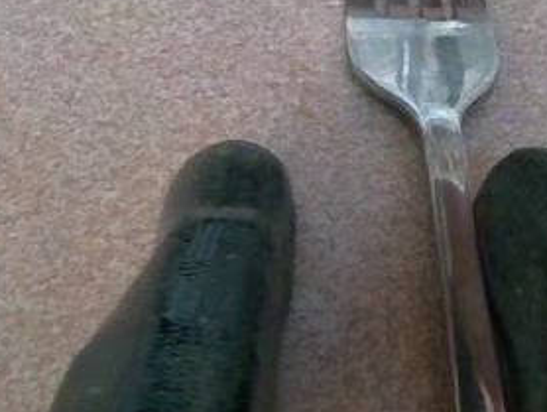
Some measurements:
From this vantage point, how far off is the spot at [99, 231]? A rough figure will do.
Maybe 0.10m.

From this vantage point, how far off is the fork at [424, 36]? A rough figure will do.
Maybe 0.12m.

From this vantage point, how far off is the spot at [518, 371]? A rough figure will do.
Maybe 0.09m.

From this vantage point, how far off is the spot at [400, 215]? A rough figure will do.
Maybe 0.10m.

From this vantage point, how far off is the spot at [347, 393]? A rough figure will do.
Maybe 0.09m.

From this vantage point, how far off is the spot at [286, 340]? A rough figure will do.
Maybe 0.10m.

